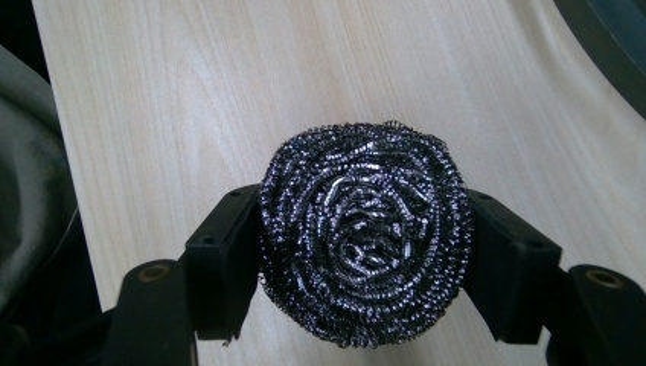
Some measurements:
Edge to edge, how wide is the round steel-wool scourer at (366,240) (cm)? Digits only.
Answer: 4.7
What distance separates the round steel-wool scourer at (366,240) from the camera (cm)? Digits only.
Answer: 7.1
